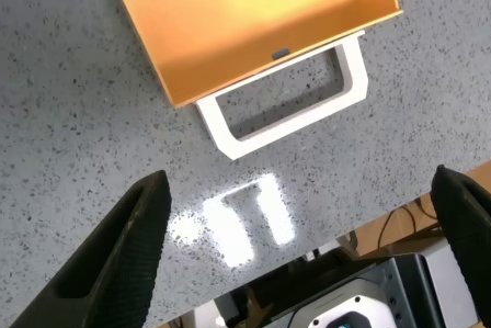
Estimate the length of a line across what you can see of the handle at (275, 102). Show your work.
Actual size ≈ 14.5 cm
Opposite edges: (210, 132), (363, 64)
Size in pixels = √((363 − 210)² + (132 − 64)²) = 167 px
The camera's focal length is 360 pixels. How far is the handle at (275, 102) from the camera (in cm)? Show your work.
Depth = focal length × actual size / size in pixels = 360 × 14.5 / 167 = 31.3 cm
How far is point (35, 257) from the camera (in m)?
0.290
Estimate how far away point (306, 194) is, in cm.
35.4
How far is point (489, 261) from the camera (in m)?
0.087
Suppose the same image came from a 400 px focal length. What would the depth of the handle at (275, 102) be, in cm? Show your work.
Depth = focal length × actual size / size in pixels = 400 × 14.5 / 167 = 34.7 cm
